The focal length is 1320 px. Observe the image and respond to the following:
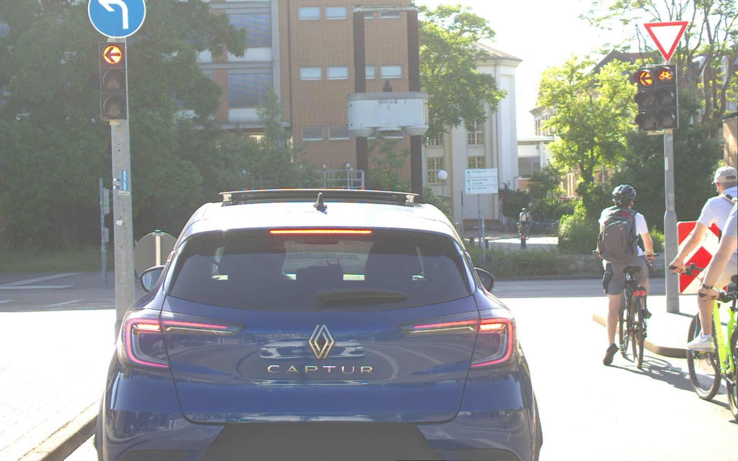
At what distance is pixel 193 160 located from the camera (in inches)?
2145

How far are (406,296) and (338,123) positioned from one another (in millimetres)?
74892

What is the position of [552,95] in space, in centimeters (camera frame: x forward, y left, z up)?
(7943, -1125, 782)

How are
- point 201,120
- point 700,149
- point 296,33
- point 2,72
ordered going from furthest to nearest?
point 296,33 > point 201,120 > point 2,72 > point 700,149

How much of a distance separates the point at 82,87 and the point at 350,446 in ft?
164

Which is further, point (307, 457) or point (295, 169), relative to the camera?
point (295, 169)

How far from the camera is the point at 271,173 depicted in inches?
1664

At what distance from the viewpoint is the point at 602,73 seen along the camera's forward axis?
7115 centimetres

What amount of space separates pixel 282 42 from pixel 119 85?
17.1 metres

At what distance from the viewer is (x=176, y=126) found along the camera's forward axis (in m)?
53.0

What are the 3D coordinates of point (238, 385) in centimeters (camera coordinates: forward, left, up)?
(487, 47, -59)

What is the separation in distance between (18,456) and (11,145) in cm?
4426

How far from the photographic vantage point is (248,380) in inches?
192

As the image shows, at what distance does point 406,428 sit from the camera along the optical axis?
4.85 metres

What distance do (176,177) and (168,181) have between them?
370 mm

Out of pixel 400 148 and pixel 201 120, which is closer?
pixel 201 120

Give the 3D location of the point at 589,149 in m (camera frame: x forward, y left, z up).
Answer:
(79.67, -13.46, 4.59)

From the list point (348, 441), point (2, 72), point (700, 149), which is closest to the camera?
point (348, 441)

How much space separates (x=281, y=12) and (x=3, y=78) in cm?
3035

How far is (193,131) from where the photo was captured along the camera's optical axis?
62943mm

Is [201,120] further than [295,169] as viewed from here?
Yes

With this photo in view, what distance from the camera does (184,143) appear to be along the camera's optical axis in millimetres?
53005

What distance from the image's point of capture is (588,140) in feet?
252
